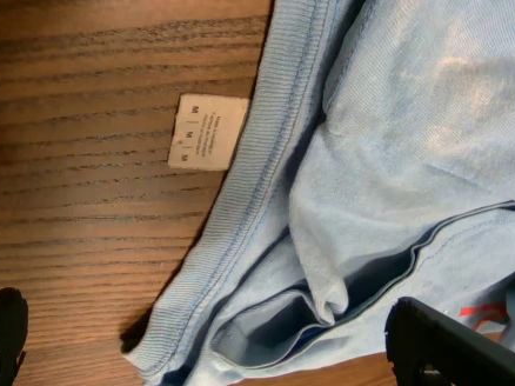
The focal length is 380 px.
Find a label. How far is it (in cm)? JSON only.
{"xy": [212, 114], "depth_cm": 12.6}
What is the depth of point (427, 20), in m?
0.121
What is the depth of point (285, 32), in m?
0.117
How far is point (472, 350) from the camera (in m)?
0.067
